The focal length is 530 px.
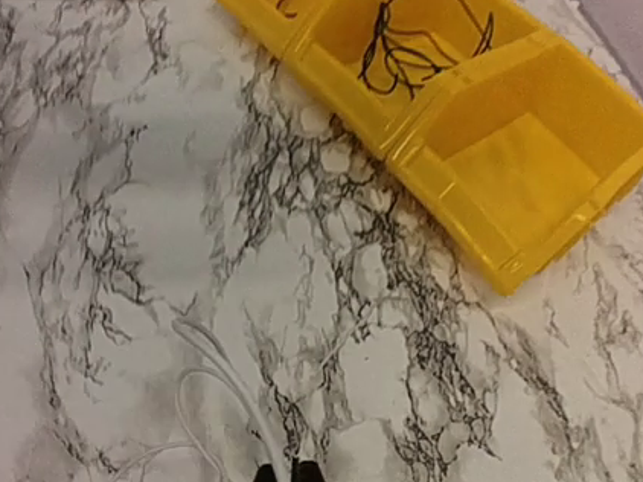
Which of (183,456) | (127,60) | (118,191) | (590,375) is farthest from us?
(127,60)

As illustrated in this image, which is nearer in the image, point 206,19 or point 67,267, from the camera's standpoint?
point 67,267

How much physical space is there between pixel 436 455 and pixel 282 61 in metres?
0.327

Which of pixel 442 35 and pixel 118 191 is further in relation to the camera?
pixel 442 35

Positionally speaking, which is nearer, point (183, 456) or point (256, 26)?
point (183, 456)

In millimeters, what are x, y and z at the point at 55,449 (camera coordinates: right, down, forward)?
(-146, 118, 252)

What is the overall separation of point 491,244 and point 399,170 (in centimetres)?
7.6

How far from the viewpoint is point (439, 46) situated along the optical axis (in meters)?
0.448

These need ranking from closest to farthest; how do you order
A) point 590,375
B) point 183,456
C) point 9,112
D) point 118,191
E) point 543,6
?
1. point 183,456
2. point 590,375
3. point 118,191
4. point 9,112
5. point 543,6

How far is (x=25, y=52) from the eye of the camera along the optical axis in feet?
1.366

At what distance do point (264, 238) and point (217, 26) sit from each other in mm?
232

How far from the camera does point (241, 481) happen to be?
0.846ft

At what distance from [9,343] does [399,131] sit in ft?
0.923

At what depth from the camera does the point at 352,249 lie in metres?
0.340

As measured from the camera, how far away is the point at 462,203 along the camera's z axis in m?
0.316

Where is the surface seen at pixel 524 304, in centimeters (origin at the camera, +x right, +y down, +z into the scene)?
(13.5, 4.2, 33.0)

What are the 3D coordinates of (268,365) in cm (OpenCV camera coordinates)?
(-2.9, 7.1, 29.4)

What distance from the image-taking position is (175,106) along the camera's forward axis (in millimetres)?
392

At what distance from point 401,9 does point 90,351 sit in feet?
1.174

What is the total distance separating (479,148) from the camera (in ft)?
1.286

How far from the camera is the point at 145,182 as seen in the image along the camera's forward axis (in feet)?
1.152

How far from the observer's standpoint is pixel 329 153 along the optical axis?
38.0 centimetres

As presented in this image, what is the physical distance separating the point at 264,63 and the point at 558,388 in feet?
1.108
